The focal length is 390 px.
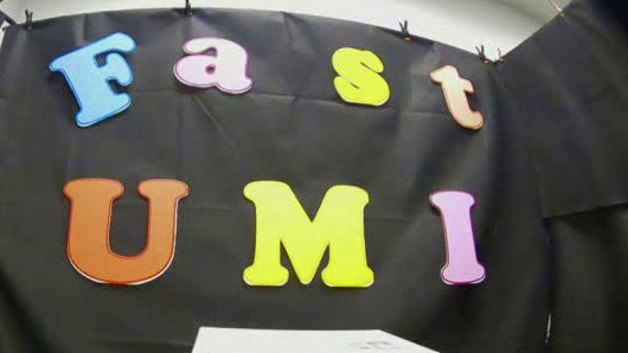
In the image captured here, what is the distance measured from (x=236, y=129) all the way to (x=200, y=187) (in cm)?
22.0

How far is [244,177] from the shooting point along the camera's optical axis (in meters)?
1.00

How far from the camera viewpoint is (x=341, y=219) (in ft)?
3.38

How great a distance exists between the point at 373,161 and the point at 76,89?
2.962 ft

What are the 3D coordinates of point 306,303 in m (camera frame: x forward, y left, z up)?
(0.912, 0.006, -0.354)

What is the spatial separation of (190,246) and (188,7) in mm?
941

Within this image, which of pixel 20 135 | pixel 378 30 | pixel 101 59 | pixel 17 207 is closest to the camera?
pixel 17 207

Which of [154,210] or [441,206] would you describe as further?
[441,206]

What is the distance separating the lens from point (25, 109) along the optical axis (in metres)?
0.88

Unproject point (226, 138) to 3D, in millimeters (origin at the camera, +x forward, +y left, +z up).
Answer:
(1025, 231, 120)

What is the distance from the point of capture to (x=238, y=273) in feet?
2.93

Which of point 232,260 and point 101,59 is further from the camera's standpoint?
point 101,59

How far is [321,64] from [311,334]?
0.91 metres

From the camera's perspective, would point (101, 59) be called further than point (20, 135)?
Yes

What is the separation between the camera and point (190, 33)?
1140 mm

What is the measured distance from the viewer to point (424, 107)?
1.26m

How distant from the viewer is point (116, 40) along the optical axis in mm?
1053

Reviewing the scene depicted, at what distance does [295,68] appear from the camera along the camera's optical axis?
118.0 centimetres

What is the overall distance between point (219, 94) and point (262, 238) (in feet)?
1.60

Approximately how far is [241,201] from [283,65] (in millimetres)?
528

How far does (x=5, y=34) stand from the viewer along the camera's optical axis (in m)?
0.94

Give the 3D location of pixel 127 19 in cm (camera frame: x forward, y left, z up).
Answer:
(110.6, 54.2, 65.0)

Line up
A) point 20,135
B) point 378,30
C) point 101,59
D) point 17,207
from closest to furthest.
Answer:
point 17,207 < point 20,135 < point 101,59 < point 378,30
